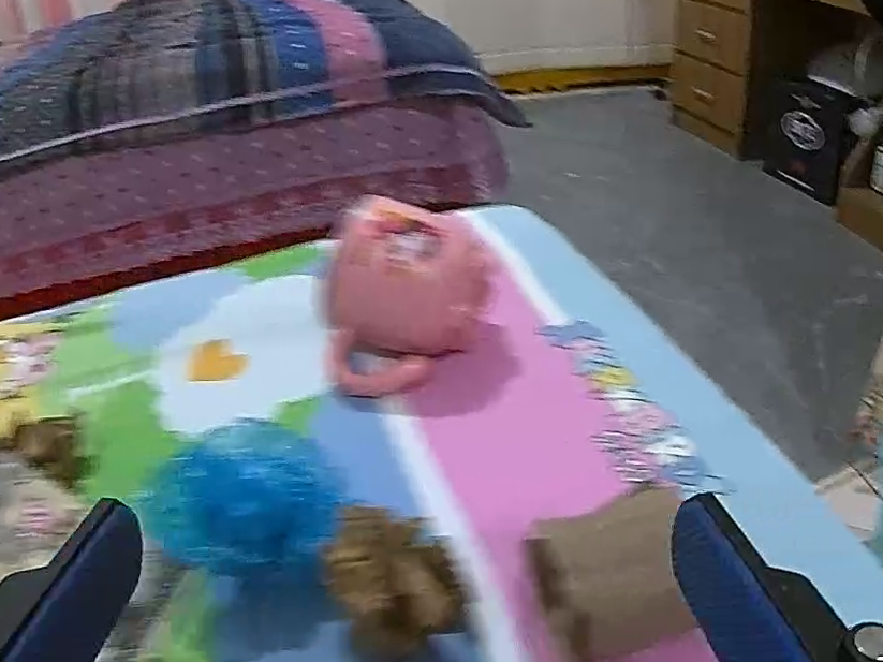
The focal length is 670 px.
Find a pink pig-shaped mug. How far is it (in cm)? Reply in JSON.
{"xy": [402, 281], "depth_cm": 32.5}
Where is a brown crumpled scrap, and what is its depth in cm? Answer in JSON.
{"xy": [391, 584], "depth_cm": 20.4}
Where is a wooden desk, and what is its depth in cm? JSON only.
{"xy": [745, 14], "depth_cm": 163.1}
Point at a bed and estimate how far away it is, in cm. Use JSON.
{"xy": [134, 111], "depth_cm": 96.4}
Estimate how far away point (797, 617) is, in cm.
7.1
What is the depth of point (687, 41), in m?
1.950
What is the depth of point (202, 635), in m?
0.229
